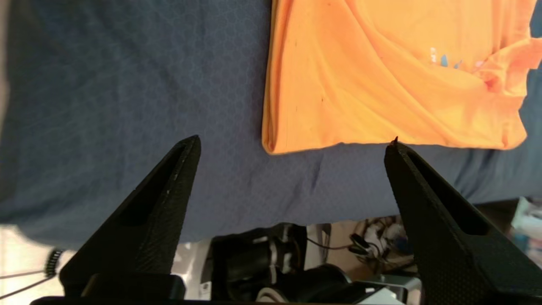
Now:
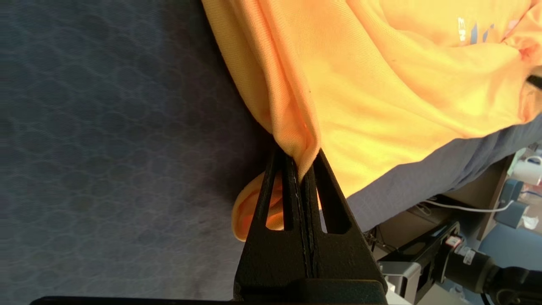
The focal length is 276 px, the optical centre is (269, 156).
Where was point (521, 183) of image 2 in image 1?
[528, 237]
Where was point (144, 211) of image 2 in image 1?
[241, 95]
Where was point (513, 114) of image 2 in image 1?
[491, 138]
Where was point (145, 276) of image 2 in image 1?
[230, 142]
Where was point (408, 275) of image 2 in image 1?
[410, 288]
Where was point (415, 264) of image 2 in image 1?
[416, 279]
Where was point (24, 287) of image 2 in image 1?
[183, 115]
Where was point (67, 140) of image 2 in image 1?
[222, 41]
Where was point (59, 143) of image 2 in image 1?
[219, 42]
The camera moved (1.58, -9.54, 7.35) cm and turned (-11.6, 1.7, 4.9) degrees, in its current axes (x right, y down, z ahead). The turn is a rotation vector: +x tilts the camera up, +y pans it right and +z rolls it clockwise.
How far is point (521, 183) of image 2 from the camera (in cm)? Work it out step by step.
Match in image 1: (528, 237)
Lens distortion: too large to triangulate
Estimated depth ~ 105.6 cm
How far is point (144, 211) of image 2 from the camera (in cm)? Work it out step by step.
Match in image 1: (241, 95)
Lens distortion: small
With the camera's turn undone = (241, 95) rotated by (11.6, -1.7, -4.9) degrees = (222, 36)
Parallax in y = 36 - 211 = -175 px
Pixels from centre = 36 - 156 = -120 px
Depth = (focal length * move down - pixels from centre * move ahead) / parallax = (276 * (-9.54) - (-120) * 7.35) / (-175) = (-2633.04 - (-882)) / (-175) = -1751.04 / (-175) = 10.0 cm
